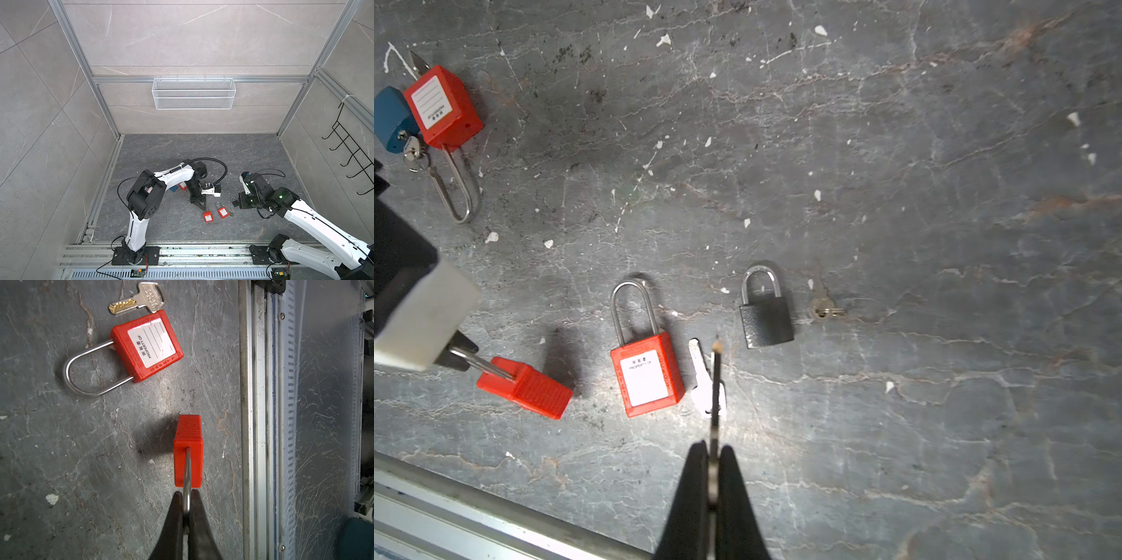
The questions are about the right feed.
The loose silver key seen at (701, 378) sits 22.4 cm from the camera.
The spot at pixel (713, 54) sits 22.6 cm from the camera.
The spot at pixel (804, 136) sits 22.2 cm from the camera.
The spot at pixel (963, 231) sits 21.7 cm from the camera.
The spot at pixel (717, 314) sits 22.4 cm from the camera.
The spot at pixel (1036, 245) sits 21.5 cm from the camera.
